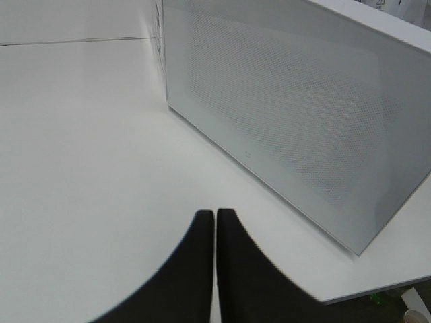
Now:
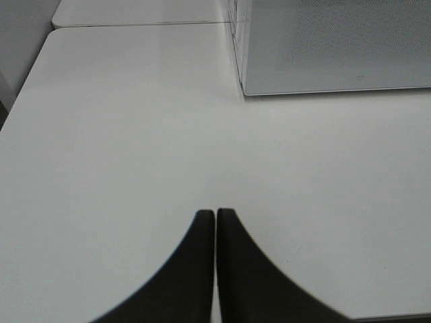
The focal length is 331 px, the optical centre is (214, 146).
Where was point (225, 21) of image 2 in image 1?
[150, 37]
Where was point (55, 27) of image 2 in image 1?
out of view
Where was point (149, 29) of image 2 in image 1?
[72, 46]
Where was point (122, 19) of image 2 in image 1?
[42, 36]
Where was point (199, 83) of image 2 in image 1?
[128, 98]
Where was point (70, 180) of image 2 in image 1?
out of view
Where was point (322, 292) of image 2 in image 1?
hidden
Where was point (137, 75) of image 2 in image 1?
[60, 92]
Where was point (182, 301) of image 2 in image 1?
on the gripper
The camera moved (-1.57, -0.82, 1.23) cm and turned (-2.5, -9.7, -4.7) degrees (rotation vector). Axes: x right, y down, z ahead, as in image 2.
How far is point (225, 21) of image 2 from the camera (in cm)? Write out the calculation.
In image 1: (150, 37)
Lens distortion: small
Without the rotation = (150, 37) rotated by (2.5, 9.7, 4.7) degrees = (216, 20)
Disparity in x = 216 - 225 = -9 px, too small to triangulate
Estimated depth: about 66.3 cm
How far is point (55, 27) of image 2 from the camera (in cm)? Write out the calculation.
In image 1: out of view, so can't triangulate
Estimated depth: about 67.0 cm
